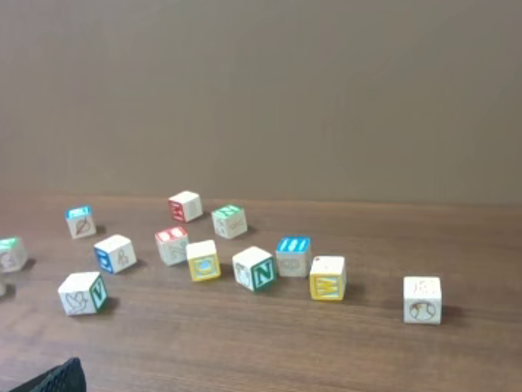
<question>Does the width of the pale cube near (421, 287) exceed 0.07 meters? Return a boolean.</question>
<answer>False</answer>
